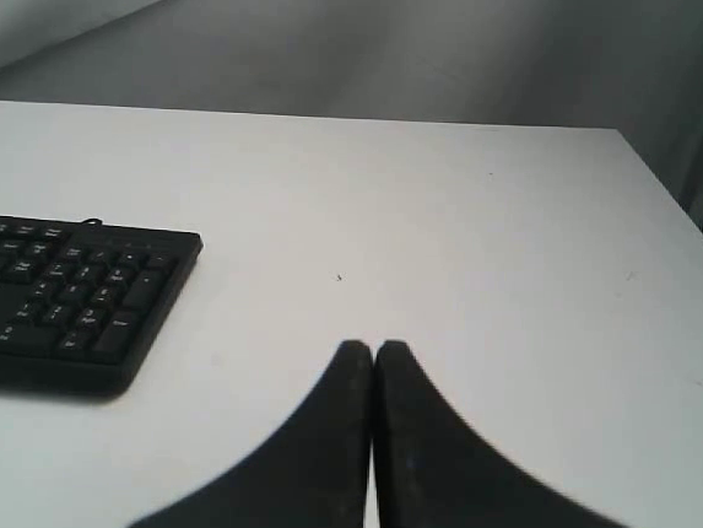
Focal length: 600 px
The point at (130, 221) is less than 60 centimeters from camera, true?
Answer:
yes
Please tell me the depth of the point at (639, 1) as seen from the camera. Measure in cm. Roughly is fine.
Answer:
76 centimeters
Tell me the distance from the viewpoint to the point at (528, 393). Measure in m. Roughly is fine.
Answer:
0.34 meters
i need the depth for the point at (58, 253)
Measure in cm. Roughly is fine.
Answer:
38 centimeters
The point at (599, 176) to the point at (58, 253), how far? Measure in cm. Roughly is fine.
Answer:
45 centimeters
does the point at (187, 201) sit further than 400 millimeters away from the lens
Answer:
yes
